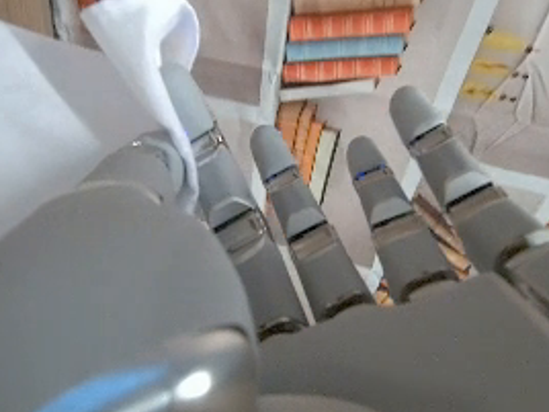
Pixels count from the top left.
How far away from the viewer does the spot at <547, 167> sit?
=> It's roughly 439 mm from the lens.
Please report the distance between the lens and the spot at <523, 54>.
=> Estimated at 370 mm.
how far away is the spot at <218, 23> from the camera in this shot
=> 391 mm from the camera.
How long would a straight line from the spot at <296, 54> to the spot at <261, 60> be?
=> roughly 32 mm
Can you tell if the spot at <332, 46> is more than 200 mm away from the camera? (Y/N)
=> Y.
